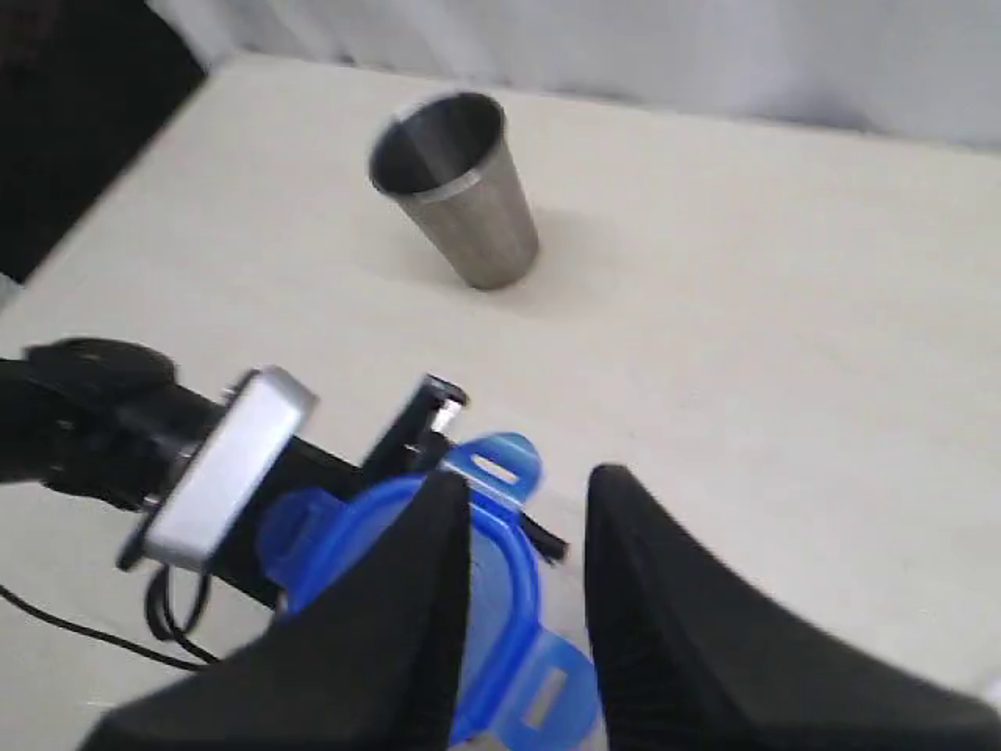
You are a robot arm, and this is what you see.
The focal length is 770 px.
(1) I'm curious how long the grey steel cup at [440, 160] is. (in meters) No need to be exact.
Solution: 0.12 m
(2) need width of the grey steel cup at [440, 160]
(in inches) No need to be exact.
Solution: 3 in
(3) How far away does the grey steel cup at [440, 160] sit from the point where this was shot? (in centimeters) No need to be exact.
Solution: 50 cm
